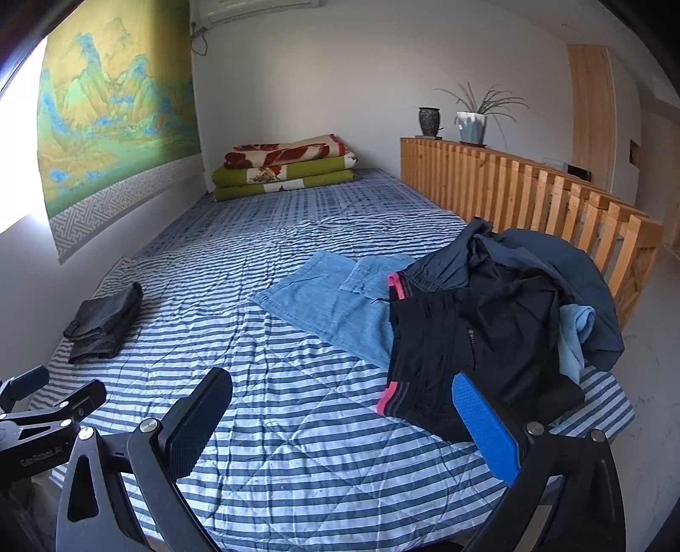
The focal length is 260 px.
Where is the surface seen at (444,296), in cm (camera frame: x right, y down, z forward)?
(15.9, 0.4, 37.4)

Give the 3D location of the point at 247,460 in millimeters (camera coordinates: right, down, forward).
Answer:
(-116, 211, 265)

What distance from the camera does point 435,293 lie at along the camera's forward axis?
1.257ft

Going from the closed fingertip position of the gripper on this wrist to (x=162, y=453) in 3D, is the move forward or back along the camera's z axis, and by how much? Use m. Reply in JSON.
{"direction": "back", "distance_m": 0.075}

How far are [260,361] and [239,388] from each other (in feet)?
0.20

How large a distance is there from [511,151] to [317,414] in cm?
241.7

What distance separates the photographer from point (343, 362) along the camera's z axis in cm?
39.4

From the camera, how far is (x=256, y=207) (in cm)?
120.3

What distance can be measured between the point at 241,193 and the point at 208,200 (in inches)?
14.79

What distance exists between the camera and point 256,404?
336 millimetres

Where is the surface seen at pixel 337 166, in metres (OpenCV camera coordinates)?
(-0.013, -0.757, 1.421)

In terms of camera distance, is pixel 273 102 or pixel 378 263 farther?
pixel 273 102

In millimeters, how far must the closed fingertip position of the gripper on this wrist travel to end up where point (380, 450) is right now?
214

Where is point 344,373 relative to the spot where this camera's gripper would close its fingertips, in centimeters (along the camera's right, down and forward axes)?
(0.6, 8.2, 24.7)

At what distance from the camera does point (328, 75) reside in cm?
147.7

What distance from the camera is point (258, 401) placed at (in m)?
0.34

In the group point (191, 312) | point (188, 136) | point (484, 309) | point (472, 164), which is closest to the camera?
point (484, 309)

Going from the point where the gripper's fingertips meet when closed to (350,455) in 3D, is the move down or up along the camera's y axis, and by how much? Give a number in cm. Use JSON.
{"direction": "down", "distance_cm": 15.8}

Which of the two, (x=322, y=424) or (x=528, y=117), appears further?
(x=528, y=117)

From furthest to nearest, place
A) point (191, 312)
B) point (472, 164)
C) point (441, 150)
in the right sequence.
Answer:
point (441, 150), point (472, 164), point (191, 312)

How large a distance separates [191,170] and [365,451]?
194.9 cm

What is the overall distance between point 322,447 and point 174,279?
2.198 feet

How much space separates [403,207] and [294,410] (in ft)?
3.01

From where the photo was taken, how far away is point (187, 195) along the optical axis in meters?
1.47

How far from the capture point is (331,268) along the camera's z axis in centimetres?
60.7

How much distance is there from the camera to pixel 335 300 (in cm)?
51.8

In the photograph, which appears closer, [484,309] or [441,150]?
[484,309]
